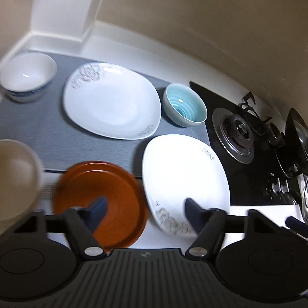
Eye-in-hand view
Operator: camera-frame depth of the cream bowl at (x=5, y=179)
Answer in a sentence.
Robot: The estimated depth of the cream bowl at (x=5, y=179) from the camera is 8.0 inches.
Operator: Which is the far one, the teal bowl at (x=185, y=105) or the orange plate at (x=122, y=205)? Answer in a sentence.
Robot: Of the pair the teal bowl at (x=185, y=105) and the orange plate at (x=122, y=205), the one farther out is the teal bowl.
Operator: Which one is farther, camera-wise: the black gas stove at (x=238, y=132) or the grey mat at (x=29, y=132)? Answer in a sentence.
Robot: Of the two, the black gas stove at (x=238, y=132) and the grey mat at (x=29, y=132), the farther is the black gas stove.
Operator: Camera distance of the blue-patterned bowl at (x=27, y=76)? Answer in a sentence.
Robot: From where the picture was taken, the blue-patterned bowl at (x=27, y=76) is about 11.3 inches away.
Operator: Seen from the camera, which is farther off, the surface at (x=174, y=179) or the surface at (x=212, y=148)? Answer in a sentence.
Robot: Between the surface at (x=174, y=179) and the surface at (x=212, y=148), the one lying at greater depth is the surface at (x=212, y=148).
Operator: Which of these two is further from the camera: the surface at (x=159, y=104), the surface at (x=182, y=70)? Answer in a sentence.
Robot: Measured from the camera, the farther of the surface at (x=159, y=104) and the surface at (x=182, y=70) is the surface at (x=182, y=70).
